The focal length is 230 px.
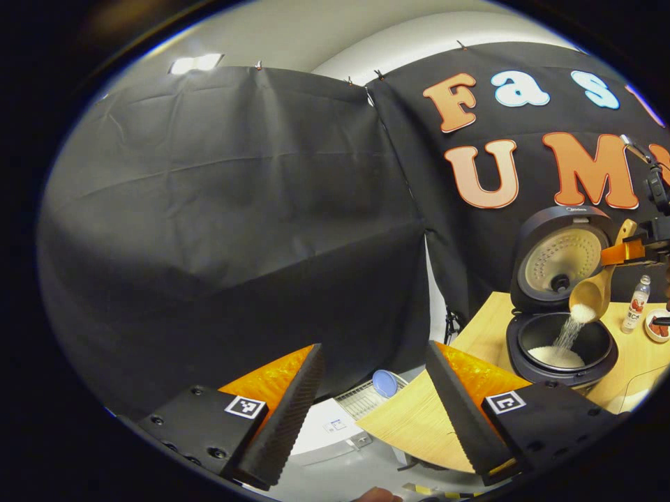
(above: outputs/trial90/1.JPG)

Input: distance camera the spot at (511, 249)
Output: Approximately 0.720 meters.
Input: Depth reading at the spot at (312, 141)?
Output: Approximately 0.761 meters.
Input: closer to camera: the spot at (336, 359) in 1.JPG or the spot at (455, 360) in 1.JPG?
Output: The spot at (455, 360) in 1.JPG.
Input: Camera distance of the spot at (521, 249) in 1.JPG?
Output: Approximately 0.272 meters.
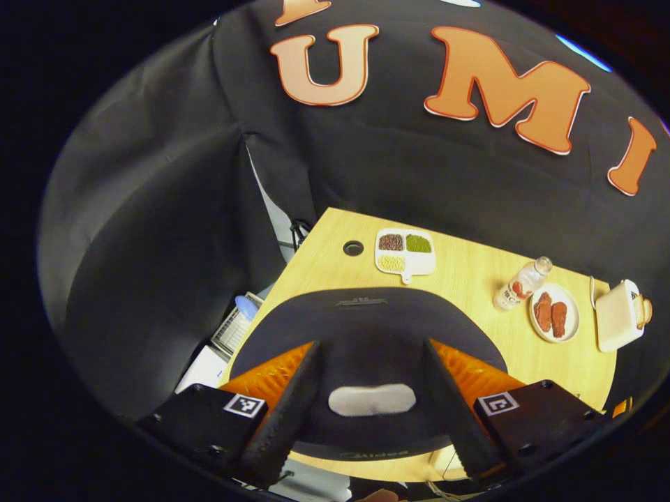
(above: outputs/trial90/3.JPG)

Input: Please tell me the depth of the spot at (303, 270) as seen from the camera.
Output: Approximately 0.596 meters.
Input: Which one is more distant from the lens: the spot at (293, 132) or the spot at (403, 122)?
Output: The spot at (293, 132).
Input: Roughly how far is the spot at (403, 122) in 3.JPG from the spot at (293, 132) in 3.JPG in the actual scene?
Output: Approximately 0.439 meters.
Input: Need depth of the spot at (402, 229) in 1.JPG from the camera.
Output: Approximately 0.998 meters.
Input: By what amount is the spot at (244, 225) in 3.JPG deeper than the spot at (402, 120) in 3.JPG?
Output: Approximately 0.615 meters.
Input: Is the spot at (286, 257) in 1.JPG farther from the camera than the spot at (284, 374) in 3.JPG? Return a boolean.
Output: True
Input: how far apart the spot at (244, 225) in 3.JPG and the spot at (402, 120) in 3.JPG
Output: Approximately 0.879 meters.
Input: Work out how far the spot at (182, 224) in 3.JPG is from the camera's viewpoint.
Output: Approximately 0.667 meters.
